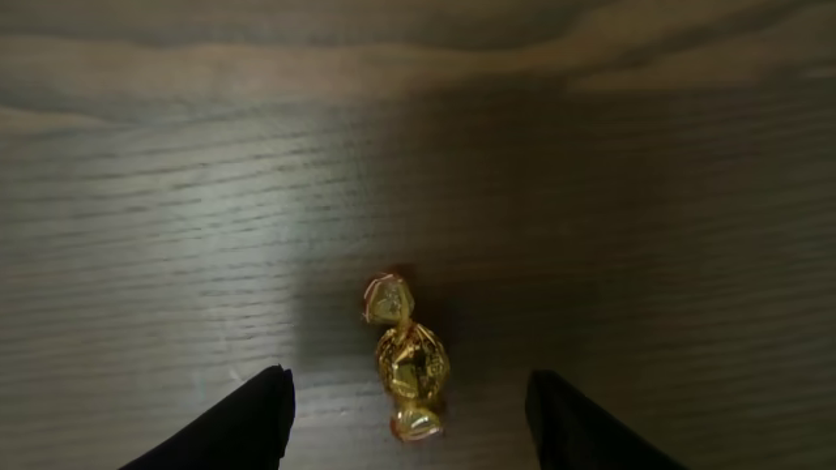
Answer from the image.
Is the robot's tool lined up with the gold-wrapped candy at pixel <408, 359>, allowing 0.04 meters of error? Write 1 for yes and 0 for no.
1
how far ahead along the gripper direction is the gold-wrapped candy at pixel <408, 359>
About 0.7 inches, forward only.
